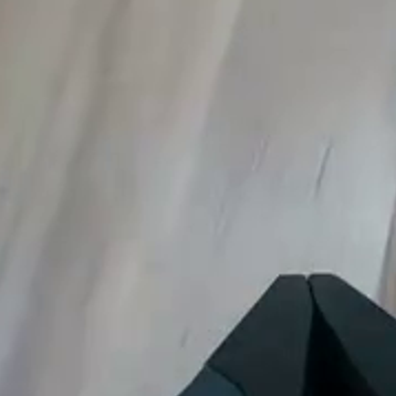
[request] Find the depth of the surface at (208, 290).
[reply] The depth is 14.5 centimeters.
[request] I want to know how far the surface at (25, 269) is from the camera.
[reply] About 15.7 centimeters.
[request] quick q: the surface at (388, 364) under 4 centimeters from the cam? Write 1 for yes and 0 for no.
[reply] 0
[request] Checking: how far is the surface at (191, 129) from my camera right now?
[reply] I'd estimate 15.7 centimeters.
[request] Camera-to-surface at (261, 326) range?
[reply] That's 8.5 centimeters.
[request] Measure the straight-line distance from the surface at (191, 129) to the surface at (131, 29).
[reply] Looks like 3.1 centimeters.
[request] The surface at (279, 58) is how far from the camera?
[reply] Approximately 15.7 centimeters.
